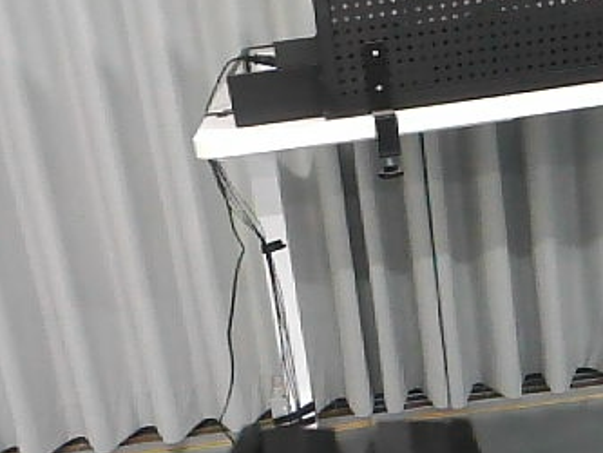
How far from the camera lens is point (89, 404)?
2.070 metres

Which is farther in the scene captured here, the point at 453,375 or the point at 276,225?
the point at 453,375

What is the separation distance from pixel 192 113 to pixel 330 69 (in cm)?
79.0

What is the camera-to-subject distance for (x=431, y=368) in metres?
2.030

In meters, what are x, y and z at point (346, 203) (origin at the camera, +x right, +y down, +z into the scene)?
(0.099, -0.049, 1.941)

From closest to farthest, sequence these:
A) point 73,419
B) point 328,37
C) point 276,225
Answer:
point 328,37 < point 276,225 < point 73,419

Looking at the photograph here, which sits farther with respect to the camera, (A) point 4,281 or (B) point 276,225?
(A) point 4,281

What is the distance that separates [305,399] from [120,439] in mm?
737

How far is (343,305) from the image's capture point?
1.993m

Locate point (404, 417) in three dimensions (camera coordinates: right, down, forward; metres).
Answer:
(0.236, 0.438, 2.017)

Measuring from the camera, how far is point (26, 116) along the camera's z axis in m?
1.900

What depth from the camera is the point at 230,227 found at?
2.002m

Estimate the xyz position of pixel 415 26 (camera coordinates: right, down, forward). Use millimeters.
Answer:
(148, -260, 1161)

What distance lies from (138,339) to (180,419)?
218 millimetres

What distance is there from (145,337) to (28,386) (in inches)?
11.86

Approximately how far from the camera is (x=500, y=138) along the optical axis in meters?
1.905

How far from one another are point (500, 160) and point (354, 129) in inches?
32.71

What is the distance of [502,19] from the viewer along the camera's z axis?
1158 mm

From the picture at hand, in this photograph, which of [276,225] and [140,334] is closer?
[276,225]

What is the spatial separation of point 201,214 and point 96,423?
0.557 meters

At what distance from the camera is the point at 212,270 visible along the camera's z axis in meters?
2.001

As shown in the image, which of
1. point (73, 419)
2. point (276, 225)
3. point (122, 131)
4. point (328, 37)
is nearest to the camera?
point (328, 37)

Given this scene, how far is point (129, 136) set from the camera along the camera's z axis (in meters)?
1.941
